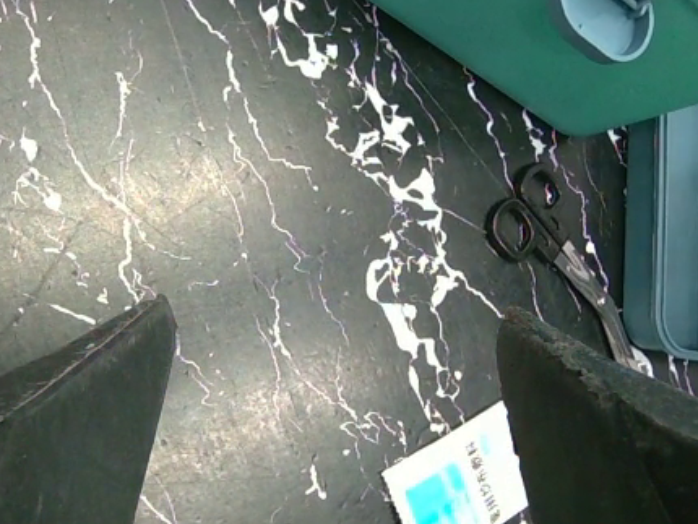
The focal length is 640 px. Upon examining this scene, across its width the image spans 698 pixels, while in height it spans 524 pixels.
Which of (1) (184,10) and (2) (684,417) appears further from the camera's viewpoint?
(1) (184,10)

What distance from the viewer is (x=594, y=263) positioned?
381mm

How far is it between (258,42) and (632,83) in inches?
7.10

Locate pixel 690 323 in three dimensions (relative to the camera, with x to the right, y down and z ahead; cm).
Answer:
(22.2, 4.0, 41.5)

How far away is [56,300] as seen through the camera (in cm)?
24.1

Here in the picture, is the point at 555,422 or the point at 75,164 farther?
the point at 75,164

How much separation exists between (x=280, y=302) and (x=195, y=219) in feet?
0.170

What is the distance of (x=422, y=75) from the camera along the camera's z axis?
33.2cm

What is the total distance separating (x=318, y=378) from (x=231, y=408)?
1.66 inches

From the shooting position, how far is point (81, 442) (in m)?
0.099

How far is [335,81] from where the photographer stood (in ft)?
1.008

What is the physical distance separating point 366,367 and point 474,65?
0.167 meters

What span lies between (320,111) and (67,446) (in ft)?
0.762

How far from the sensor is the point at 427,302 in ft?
1.055

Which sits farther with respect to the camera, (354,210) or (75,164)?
(354,210)

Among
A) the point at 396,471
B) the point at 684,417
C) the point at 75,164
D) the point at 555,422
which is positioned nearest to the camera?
the point at 684,417

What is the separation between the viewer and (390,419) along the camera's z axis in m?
0.305

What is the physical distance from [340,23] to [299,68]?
0.035 m

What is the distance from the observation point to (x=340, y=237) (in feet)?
0.987

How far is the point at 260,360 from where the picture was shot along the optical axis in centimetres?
27.7

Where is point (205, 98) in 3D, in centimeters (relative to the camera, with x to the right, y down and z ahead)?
(-6.3, -7.2, 27.5)

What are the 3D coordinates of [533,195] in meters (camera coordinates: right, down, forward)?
(0.104, -0.038, 0.361)

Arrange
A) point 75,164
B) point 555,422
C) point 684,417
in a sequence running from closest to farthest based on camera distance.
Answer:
point 684,417
point 555,422
point 75,164
